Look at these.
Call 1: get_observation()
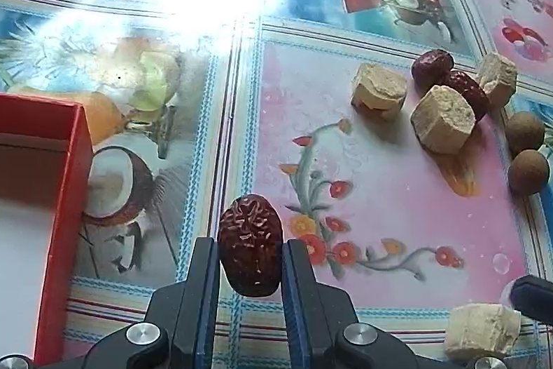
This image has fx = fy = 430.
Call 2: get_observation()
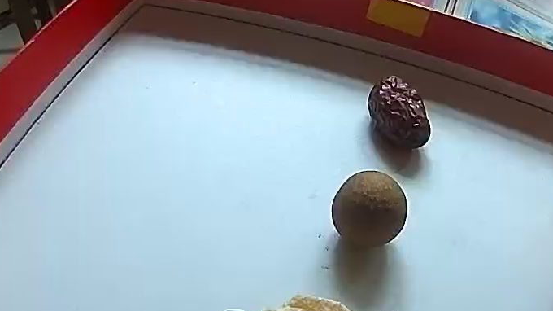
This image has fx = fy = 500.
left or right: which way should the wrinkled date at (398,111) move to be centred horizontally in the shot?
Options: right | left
left

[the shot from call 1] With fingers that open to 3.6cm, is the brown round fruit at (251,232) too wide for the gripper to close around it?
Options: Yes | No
No

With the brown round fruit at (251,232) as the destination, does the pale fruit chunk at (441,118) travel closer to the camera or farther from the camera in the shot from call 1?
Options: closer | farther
closer

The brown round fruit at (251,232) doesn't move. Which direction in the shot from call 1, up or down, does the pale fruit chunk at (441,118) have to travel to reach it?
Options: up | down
down

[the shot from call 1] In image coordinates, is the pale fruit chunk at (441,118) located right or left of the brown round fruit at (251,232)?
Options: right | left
right

